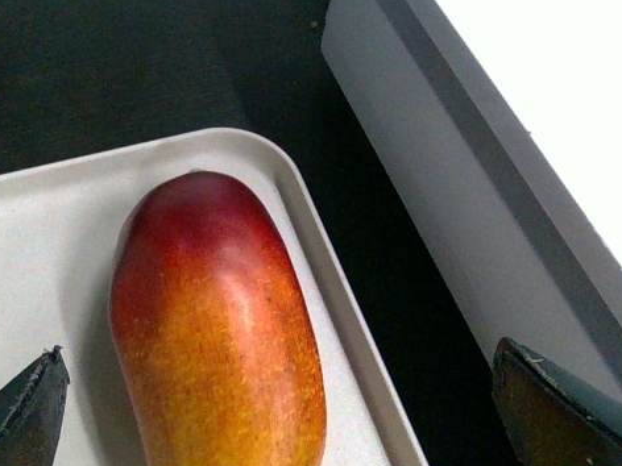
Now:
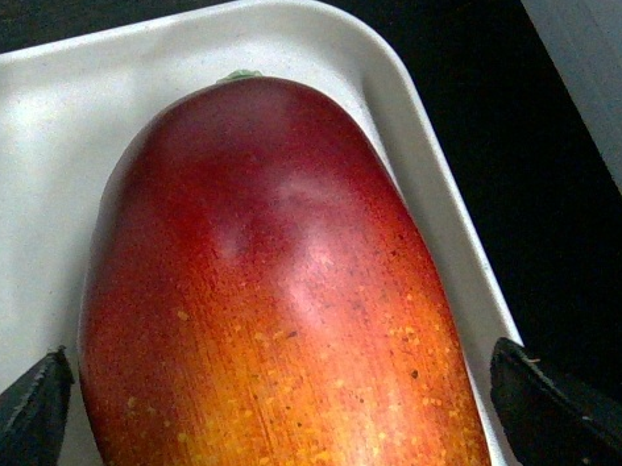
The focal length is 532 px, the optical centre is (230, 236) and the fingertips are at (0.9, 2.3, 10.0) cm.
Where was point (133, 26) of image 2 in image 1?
[136, 146]
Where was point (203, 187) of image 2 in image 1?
[174, 221]
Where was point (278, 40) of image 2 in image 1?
[221, 151]
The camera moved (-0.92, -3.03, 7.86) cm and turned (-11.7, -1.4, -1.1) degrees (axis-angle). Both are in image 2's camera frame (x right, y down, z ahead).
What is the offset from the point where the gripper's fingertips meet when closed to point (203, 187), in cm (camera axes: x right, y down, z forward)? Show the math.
In image 1: (174, 221)
Lens distortion: small
Corrected for the turn = (174, 221) rotated by (11.7, 1.4, 1.1) degrees = (187, 109)
Shift in y = 109 − 187 = -78 px
Pixels from centre = 109 − 236 = -127 px
Depth = (focal length × move down − pixels from centre × move ahead) / shift = (532 × (-3.03) − (-127) × 7.86) / (-78) = (-1611.96 − (-998.22)) / (-78) = -613.74 / (-78) = 7.9 cm
Right of the camera = (x − centre x) × depth / focal length = (203 − 230) × 7.9 / 532 = -0.4 cm
Down from the camera = (y − centre y) × depth / focal length = (187 − 236) × 7.9 / 532 = -0.7 cm
Offset = (right, down, depth) − fingertips = (-0.4, -0.7, 7.9) − (0.9, 2.3, 10.0) = (-1.3, -3.0, -2.1) cm
Is that point where the fingertips would close? no
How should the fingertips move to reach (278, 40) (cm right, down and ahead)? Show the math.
In image 1: (221, 151)
Lens distortion: small
Corrected for the turn = (221, 151) rotated by (11.7, 1.4, 1.1) degrees = (237, 34)
Shift in x = 237 − 278 = -41 px
Pixels from centre = 237 − 230 = 7 px
Depth = (focal length × move right − pixels from centre × move ahead) / shift = (532 × (-0.92) − 7 × 7.86) / (-41) = (-489.44 − 55.02) / (-41) = -544.46 / (-41) = 13.3 cm
Right of the camera = (x − centre x) × depth / focal length = (278 − 230) × 13.3 / 532 = 1.2 cm
Down from the camera = (y − centre y) × depth / focal length = (40 − 236) × 13.3 / 532 = -4.9 cm
Offset = (right, down, depth) − fingertips = (1.2, -4.9, 13.3) − (0.9, 2.3, 10.0) = (0.3, -7.2, 3.3) cm
Is that point where the fingertips would close? no
